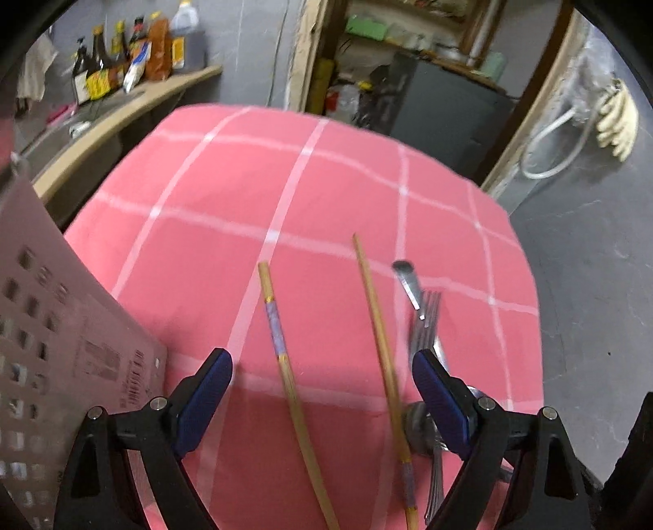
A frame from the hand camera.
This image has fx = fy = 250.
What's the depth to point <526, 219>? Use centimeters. Close to 61.5 cm.
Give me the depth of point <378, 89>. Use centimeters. Around 116.2 cm.
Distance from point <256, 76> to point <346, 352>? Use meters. Best guess: 0.746 m.
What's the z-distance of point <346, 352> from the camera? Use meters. 0.153 m or so.
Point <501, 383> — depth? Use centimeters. 15.7 cm or so.
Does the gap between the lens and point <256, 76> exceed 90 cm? no
